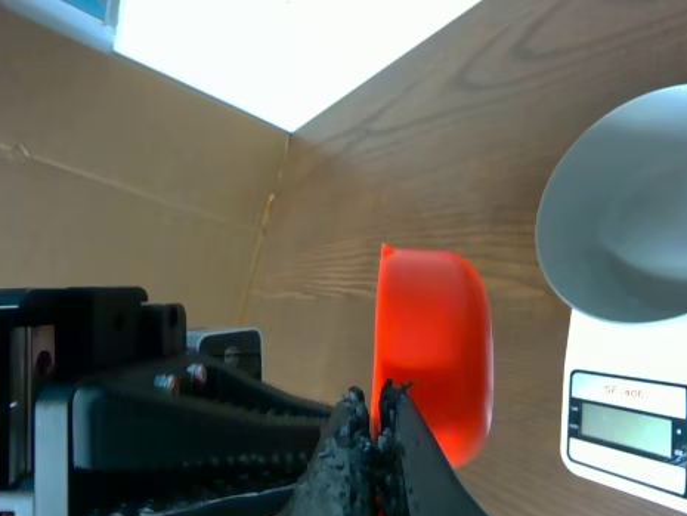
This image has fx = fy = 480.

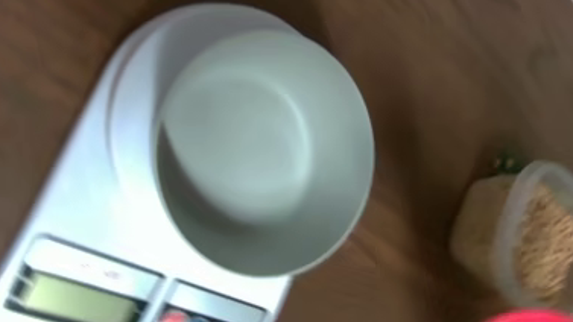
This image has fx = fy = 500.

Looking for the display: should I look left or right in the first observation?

right

